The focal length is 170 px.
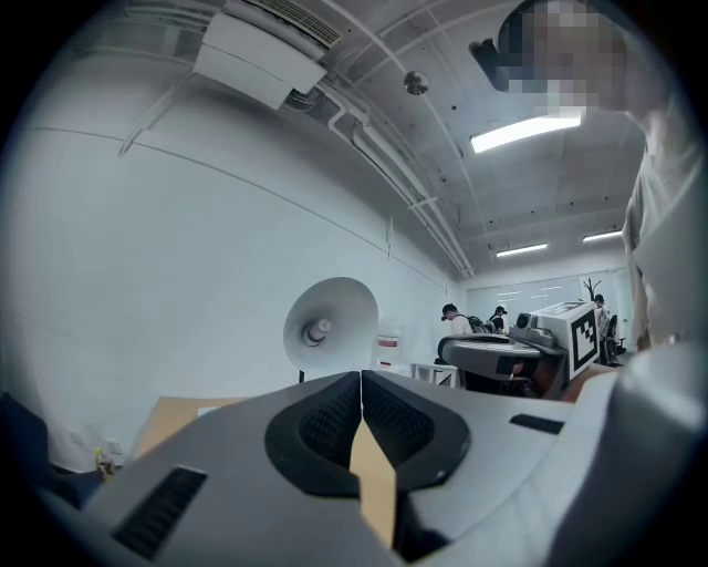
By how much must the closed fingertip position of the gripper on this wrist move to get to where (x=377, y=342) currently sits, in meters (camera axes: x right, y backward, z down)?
(0.196, -1.478, 0.517)

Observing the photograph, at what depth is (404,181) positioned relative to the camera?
1.71 metres

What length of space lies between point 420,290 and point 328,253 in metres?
1.80

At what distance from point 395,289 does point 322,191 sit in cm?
138.4

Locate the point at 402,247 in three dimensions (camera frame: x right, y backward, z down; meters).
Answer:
(0.652, -2.338, -0.543)

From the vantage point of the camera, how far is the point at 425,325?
257.7 cm

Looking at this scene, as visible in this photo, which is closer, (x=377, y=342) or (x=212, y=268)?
(x=212, y=268)

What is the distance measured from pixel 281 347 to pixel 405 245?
2129 mm

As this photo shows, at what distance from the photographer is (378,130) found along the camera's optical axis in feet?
4.51

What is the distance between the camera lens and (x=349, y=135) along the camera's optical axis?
120.5 cm

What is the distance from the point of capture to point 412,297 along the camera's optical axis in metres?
2.35

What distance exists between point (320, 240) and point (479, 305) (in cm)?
482.2

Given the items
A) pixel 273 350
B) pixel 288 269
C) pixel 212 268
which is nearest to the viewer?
pixel 212 268

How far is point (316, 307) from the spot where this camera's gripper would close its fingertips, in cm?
16.5

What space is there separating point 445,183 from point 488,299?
3381 mm

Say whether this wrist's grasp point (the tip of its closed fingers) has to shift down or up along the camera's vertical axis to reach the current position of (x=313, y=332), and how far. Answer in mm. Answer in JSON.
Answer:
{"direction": "down", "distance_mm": 29}

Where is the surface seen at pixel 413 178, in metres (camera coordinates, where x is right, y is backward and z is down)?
(0.599, -1.561, -1.137)

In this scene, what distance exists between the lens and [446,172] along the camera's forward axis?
239.8cm

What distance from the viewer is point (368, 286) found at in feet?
5.57

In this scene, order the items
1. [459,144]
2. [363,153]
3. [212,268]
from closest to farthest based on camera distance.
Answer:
[212,268] < [363,153] < [459,144]

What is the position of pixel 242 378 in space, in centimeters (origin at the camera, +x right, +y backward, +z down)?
(-66.9, -79.1, 54.7)

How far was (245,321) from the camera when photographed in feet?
2.84

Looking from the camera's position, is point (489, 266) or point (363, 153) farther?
point (489, 266)

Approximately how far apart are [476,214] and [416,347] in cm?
333.6

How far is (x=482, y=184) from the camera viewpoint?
7.948 feet

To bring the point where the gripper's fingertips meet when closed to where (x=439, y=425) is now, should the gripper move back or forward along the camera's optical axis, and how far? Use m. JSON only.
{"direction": "back", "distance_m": 0.060}

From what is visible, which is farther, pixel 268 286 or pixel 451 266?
pixel 451 266
